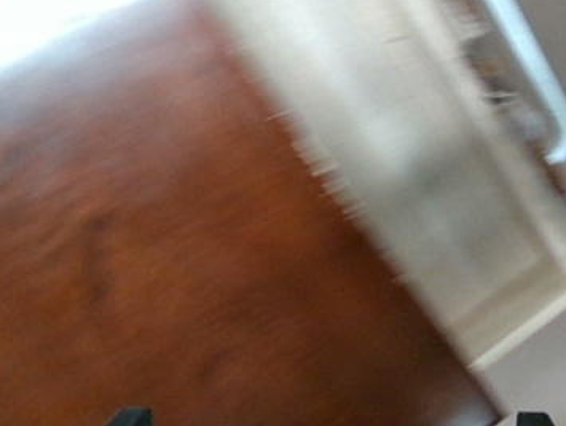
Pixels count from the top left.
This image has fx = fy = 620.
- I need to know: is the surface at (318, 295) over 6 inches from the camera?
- Yes.
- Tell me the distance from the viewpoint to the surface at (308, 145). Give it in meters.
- 0.296 meters.
